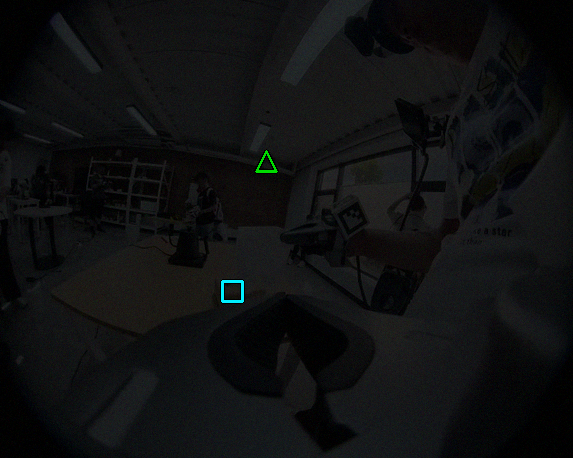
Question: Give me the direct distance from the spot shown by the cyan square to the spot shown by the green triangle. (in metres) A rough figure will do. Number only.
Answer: 4.5

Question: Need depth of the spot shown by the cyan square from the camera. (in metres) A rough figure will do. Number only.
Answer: 0.4

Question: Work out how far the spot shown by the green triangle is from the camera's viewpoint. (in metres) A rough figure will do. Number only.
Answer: 4.2

